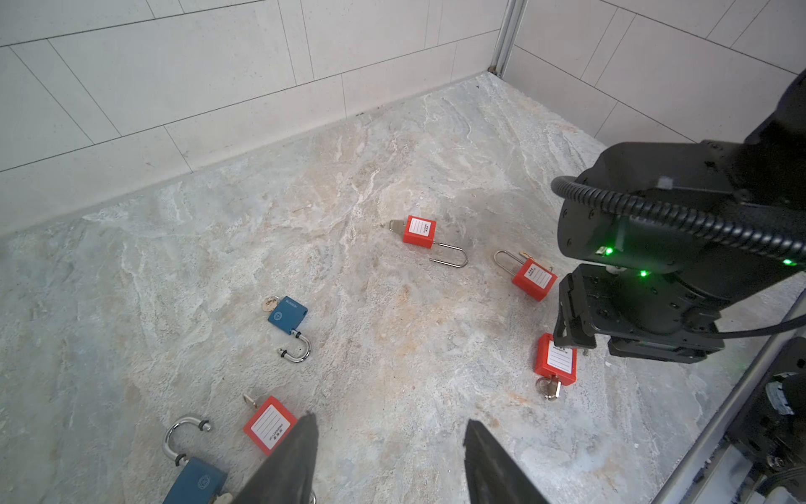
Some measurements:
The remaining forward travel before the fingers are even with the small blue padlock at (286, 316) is 24 centimetres.
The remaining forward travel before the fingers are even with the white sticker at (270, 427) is 13 centimetres.
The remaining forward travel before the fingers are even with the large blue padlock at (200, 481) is 9 centimetres.
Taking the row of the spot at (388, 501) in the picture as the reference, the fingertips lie above it.
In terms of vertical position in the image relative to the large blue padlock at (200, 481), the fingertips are further up.
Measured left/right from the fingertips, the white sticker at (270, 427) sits 12 centimetres left.
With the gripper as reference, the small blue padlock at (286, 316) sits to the left.
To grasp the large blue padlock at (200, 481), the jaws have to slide left.
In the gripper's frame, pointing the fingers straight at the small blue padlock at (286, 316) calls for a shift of 13 centimetres left and 13 centimetres down.
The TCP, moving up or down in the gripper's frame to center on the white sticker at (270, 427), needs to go 18 centimetres down.
